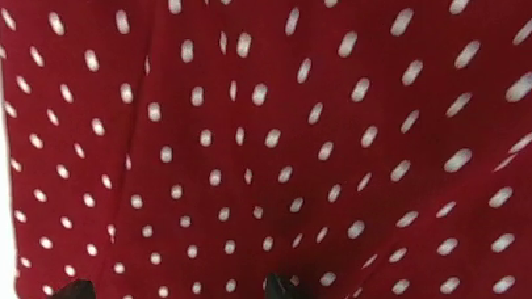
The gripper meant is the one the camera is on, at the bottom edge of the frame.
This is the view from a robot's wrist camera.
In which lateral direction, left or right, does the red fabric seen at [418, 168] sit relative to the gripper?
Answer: Hmm, right.
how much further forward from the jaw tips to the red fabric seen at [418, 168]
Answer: 0.6 cm along the approach axis.
